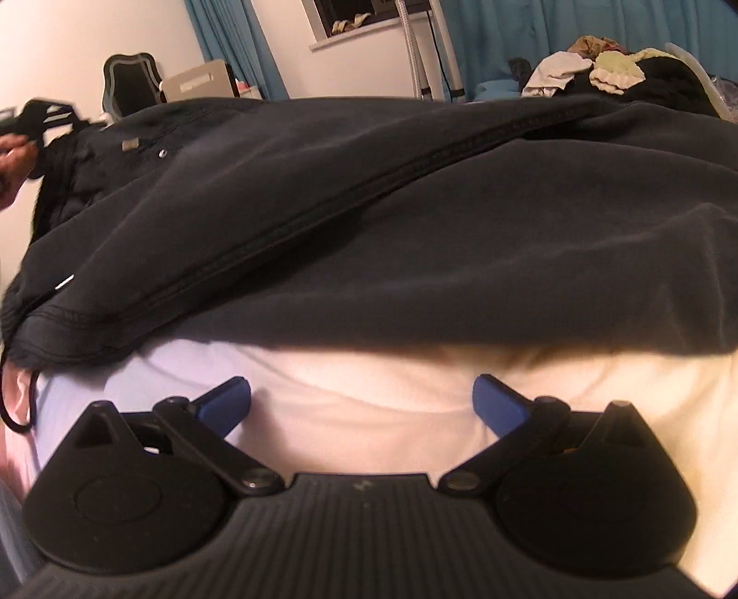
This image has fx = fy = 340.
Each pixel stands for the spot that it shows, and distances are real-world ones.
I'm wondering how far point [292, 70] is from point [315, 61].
156 mm.
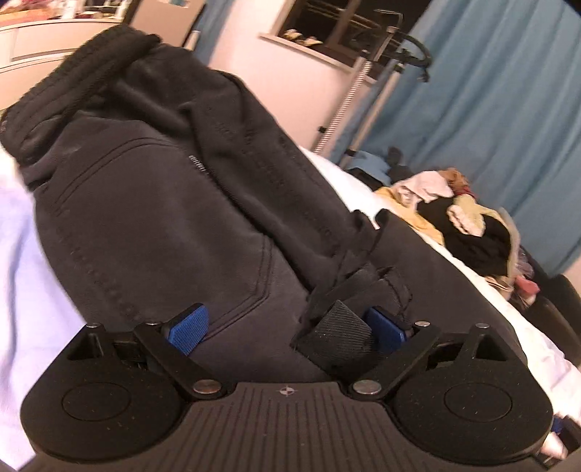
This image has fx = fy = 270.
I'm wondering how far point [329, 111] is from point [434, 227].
774 mm.
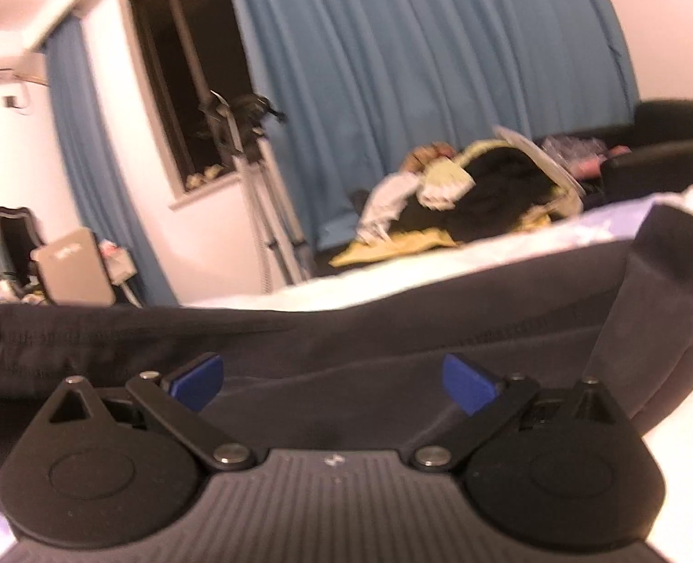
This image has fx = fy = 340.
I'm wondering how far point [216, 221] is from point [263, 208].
450 mm.
